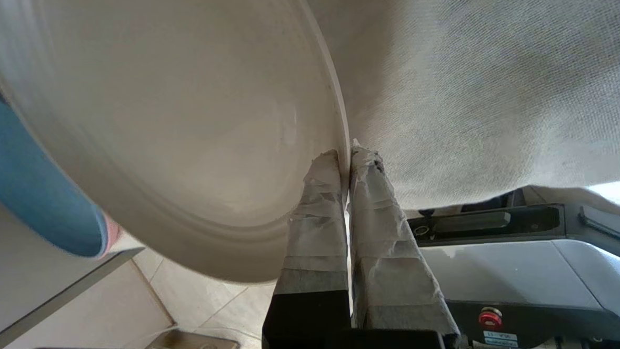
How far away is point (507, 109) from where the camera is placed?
0.12 metres

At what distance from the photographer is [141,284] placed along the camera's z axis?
168.8 centimetres

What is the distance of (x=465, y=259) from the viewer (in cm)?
42.2

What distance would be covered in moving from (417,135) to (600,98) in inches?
2.39

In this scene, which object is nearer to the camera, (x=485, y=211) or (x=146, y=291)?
(x=485, y=211)

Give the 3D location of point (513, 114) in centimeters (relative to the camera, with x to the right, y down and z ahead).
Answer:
(7.6, -2.2, 12.4)

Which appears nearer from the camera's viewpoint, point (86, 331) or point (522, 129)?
point (522, 129)

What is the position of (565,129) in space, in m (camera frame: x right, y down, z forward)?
(0.092, -0.016, 0.119)

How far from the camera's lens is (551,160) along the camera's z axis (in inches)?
5.15

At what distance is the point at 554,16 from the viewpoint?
10.0 cm

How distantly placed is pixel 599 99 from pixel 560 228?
0.32m

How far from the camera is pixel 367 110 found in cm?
14.1

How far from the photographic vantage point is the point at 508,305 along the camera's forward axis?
0.42 meters

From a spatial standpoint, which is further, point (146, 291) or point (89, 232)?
point (146, 291)

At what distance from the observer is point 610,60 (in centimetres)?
10.0

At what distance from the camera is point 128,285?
1.65m

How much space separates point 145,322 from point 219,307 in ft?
1.71

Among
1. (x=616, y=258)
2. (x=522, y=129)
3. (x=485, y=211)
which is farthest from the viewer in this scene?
(x=485, y=211)

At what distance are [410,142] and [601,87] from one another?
2.56 inches

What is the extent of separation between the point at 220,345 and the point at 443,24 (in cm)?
169.8

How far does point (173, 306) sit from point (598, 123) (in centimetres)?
188.3

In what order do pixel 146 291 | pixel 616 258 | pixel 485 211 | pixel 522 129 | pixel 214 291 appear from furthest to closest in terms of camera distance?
pixel 146 291
pixel 214 291
pixel 485 211
pixel 616 258
pixel 522 129

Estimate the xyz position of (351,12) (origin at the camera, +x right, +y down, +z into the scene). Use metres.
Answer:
(0.015, -0.059, 0.124)
